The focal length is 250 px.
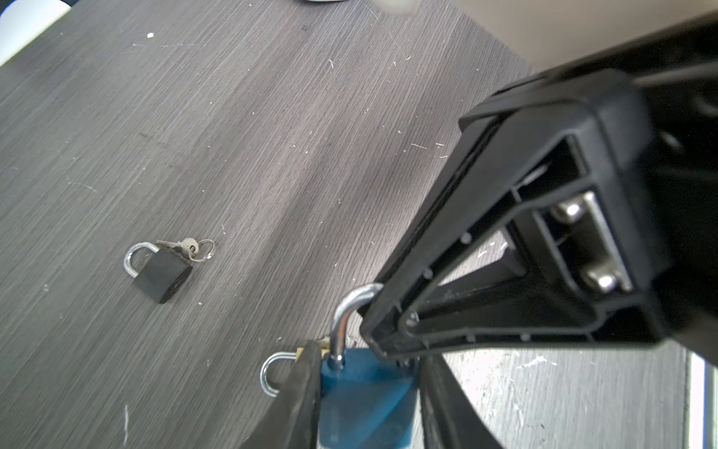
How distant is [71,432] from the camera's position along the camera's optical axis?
0.577 ft

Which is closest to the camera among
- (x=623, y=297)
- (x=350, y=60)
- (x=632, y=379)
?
(x=623, y=297)

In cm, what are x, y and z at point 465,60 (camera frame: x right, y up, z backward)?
(11.4, 16.9, -29.5)

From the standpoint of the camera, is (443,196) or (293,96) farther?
(293,96)

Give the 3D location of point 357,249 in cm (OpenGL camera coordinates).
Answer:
(-0.9, -2.9, -22.2)

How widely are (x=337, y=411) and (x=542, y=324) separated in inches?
2.71

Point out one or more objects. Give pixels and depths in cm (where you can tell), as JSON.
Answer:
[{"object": "black padlock", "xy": [161, 274], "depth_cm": 19.9}, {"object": "ring", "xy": [194, 247]}]

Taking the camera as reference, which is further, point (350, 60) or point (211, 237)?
point (350, 60)

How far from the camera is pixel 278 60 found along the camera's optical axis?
28.6 cm

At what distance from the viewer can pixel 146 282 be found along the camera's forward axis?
19.7 centimetres

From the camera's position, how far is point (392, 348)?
0.084 meters

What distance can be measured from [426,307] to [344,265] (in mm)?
134

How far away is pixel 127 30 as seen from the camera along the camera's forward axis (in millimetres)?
292

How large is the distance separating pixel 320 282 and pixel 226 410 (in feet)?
0.348

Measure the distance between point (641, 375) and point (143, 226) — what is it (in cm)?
43.2

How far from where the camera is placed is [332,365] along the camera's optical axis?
85mm

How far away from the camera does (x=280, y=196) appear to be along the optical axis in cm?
23.5

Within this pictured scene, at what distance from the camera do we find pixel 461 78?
11.28 inches
